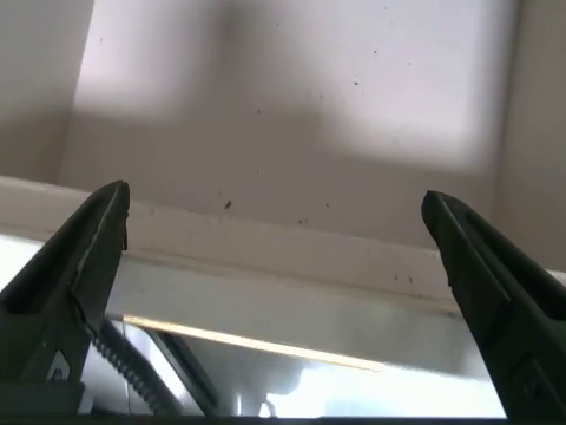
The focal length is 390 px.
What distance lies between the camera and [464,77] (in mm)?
283

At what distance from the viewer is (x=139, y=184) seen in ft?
0.84

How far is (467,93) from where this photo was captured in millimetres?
283

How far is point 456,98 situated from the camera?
28.4 cm
